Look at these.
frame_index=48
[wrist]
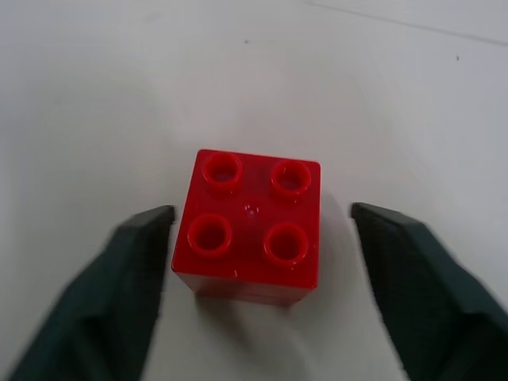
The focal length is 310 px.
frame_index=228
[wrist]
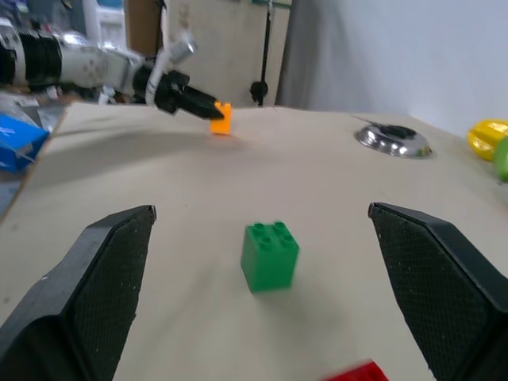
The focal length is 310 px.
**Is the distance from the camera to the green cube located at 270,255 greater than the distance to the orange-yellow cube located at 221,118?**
No.

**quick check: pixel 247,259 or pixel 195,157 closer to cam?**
Pixel 247,259.

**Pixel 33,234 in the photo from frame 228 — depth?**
264 mm.

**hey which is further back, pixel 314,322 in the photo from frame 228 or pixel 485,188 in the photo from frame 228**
Pixel 485,188 in the photo from frame 228.

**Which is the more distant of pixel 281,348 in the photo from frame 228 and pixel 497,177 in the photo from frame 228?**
Pixel 497,177 in the photo from frame 228.

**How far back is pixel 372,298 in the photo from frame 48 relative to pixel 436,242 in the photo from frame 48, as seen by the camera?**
27 mm.

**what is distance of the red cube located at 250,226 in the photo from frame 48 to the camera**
80 mm.

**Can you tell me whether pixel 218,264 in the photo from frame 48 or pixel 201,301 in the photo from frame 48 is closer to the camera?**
Pixel 218,264 in the photo from frame 48.

